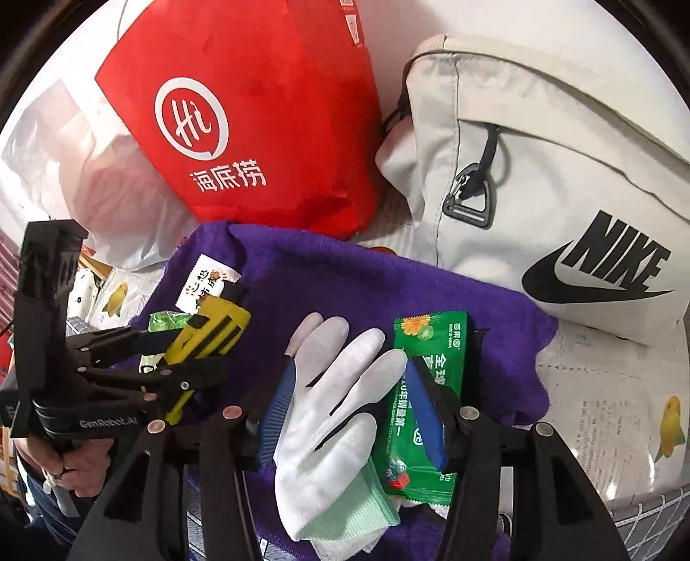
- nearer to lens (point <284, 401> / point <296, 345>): Point <284, 401>
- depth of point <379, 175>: 226 mm
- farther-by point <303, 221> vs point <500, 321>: 72 mm
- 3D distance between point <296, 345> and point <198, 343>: 69 mm
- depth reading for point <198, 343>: 151 mm
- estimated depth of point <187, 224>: 306 mm
